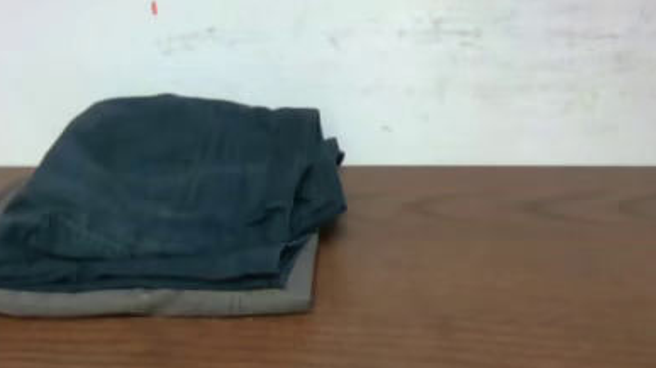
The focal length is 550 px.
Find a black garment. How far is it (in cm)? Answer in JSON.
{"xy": [180, 194], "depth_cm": 45.1}
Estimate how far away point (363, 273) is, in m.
0.436
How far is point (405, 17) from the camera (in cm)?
53.3
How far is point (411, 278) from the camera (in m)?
0.429
